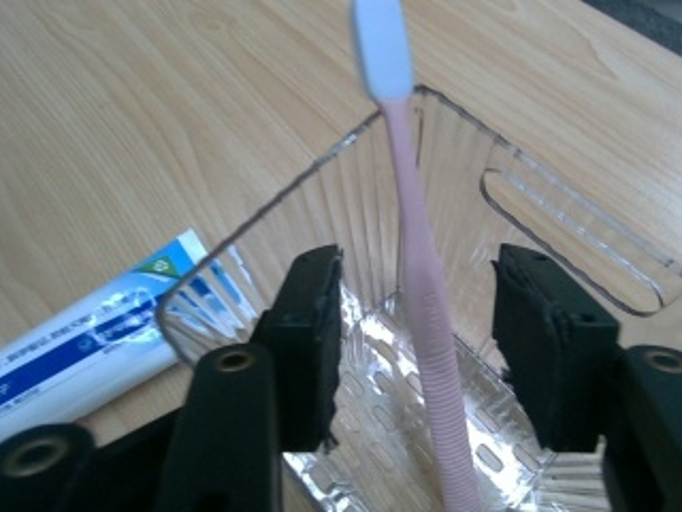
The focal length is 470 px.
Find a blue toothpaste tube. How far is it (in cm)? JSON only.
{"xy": [94, 350], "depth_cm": 18.8}
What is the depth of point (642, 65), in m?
0.288
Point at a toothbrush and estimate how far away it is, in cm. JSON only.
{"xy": [386, 80], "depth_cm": 11.5}
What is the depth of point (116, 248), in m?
0.235
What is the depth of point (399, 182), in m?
0.131
